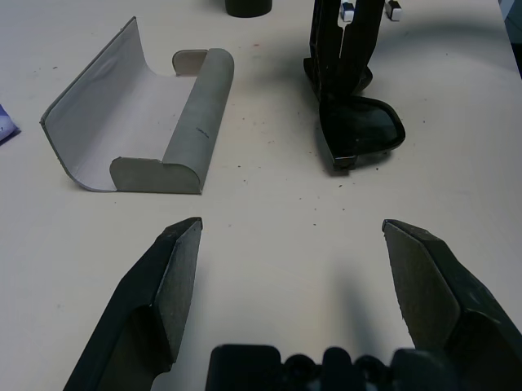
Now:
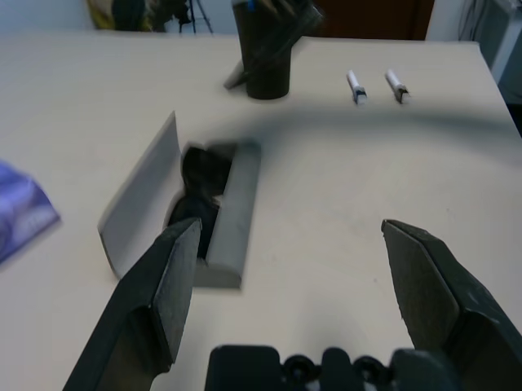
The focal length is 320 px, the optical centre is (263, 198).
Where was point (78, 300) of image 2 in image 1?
[35, 206]
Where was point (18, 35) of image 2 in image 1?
out of view
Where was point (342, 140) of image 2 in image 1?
hidden
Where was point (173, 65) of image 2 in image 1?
out of view
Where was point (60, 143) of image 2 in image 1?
[20, 60]
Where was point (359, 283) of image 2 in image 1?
[323, 187]
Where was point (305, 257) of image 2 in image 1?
[271, 164]
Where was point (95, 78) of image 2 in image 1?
out of view
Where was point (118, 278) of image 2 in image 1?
[76, 185]
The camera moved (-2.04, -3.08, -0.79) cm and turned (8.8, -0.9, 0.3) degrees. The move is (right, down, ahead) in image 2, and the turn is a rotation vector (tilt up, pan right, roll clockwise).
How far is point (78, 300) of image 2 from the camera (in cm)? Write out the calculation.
Match in image 1: (35, 206)
Lens distortion: too large to triangulate
Estimated depth ≈ 20.5 cm
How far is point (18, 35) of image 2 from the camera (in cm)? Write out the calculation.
Match in image 1: out of view, so can't triangulate
Estimated depth ≈ 91.6 cm
